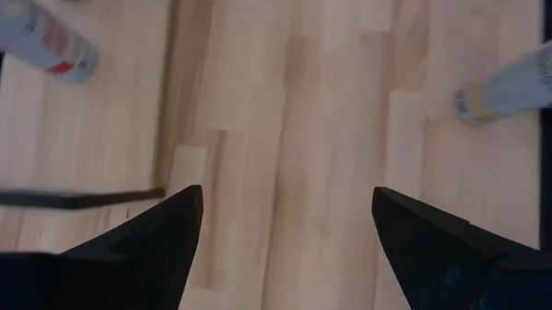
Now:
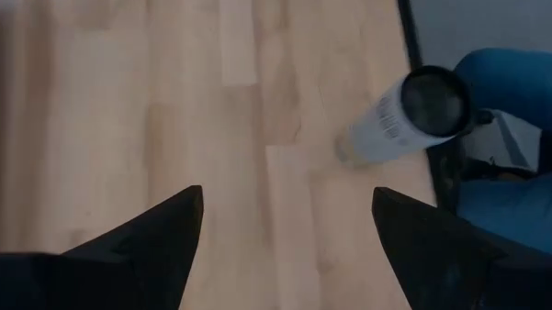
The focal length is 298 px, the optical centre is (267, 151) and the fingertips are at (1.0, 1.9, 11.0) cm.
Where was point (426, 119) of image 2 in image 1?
out of view
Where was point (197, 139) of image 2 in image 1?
[330, 76]
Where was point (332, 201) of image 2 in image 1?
[442, 149]
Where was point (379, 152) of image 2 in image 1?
[514, 104]
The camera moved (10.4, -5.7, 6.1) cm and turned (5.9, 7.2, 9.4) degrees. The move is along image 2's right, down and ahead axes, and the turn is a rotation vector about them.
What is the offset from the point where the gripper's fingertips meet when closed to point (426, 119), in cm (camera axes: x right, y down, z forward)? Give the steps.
Same point in image 1: out of view, so can't triangulate
Estimated depth ≈ 21.8 cm
Right of the camera = (x - centre x) × depth / focal length = (426 - 267) × 21.8 / 298 = 11.6 cm
Down from the camera = (y - centre y) × depth / focal length = (119 - 151) × 21.8 / 298 = -2.3 cm
From the fingertips = (right, down, depth) - fingertips = (11.6, -2.3, 21.8) - (1.0, 1.9, 11.0) = (10.6, -4.2, 10.8) cm
Between the fingers? no
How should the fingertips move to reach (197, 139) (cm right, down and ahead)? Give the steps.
Same point in image 1: (330, 76)
Lens distortion: small
Without the rotation = (330, 76) rotated by (-5.9, -7.2, -9.4) degrees = (281, 103)
Shift in x = 281 - 197 = 84 px
Pixels from centre = 281 - 267 = 14 px
Depth = (focal length × move right - pixels from centre × move ahead) / shift = (298 × 10.4 - 14 × 6.1) / 84 = (3099.2 - 85.4) / 84 = 3013.8 / 84 = 35.9 cm
Right of the camera = (x - centre x) × depth / focal length = (197 - 267) × 35.9 / 298 = -8.4 cm
Down from the camera = (y - centre y) × depth / focal length = (139 - 151) × 35.9 / 298 = -1.4 cm
From the fingertips = (right, down, depth) - fingertips = (-8.4, -1.4, 35.9) - (1.0, 1.9, 11.0) = (-9.4, -3.3, 24.9) cm
Between the fingers? no
